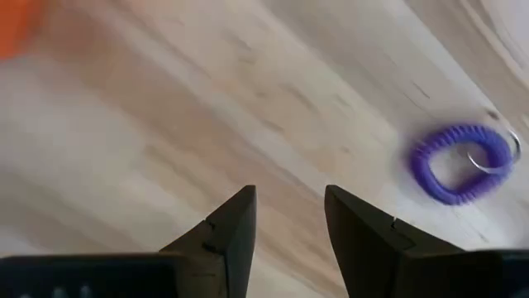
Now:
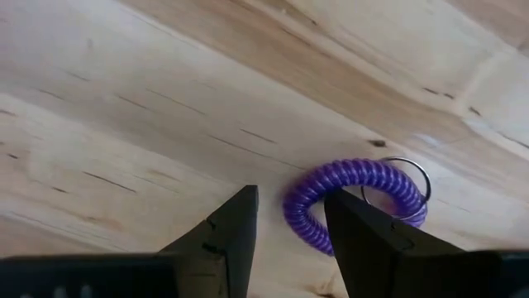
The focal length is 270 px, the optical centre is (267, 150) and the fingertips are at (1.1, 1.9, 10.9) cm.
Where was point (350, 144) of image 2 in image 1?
[474, 110]
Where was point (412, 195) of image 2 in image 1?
[501, 155]
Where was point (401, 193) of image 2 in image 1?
[494, 152]
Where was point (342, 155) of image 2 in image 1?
[467, 117]
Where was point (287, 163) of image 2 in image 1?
[430, 116]
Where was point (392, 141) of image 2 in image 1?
[501, 115]
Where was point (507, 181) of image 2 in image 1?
out of view
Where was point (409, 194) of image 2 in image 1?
[499, 154]
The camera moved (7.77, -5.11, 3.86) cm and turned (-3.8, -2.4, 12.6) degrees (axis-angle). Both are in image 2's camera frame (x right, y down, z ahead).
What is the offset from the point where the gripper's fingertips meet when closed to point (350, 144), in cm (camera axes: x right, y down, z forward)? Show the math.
In image 1: (474, 110)
Lens distortion: small
Without the rotation = (474, 110) rotated by (3.8, 2.4, -12.6) degrees = (480, 42)
Shift in x = 480 - 350 = 130 px
Pixels from centre = 480 - 267 = 213 px
Depth = (focal length * move right - pixels from centre * move ahead) / shift = (270 * 7.77 - 213 * 3.86) / 130 = (2097.9 - 822.18) / 130 = 1275.72 / 130 = 9.8 cm
Right of the camera = (x - centre x) * depth / focal length = (350 - 267) * 9.8 / 270 = 3.0 cm
Down from the camera = (y - centre y) * depth / focal length = (144 - 150) * 9.8 / 270 = -0.2 cm
From the fingertips = (right, down, depth) - fingertips = (3.0, -0.2, 9.8) - (1.1, 1.9, 10.9) = (1.9, -2.1, -1.1) cm
Between the fingers? no
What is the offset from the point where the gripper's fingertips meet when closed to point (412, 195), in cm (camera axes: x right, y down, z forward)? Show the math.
In image 1: (501, 155)
Lens distortion: small
Without the rotation = (501, 155) rotated by (3.8, 2.4, -12.6) degrees = (517, 82)
Shift in y = 82 - 195 = -113 px
Pixels from centre = 82 - 150 = -68 px
Depth = (focal length * move down - pixels from centre * move ahead) / shift = (270 * (-5.11) - (-68) * 3.86) / (-113) = (-1379.7 - (-262.48)) / (-113) = -1117.22 / (-113) = 9.9 cm
Right of the camera = (x - centre x) * depth / focal length = (412 - 267) * 9.9 / 270 = 5.3 cm
Down from the camera = (y - centre y) * depth / focal length = (195 - 150) * 9.9 / 270 = 1.6 cm
From the fingertips = (right, down, depth) - fingertips = (5.3, 1.6, 9.9) - (1.1, 1.9, 10.9) = (4.2, -0.3, -1.0) cm
Between the fingers? maybe
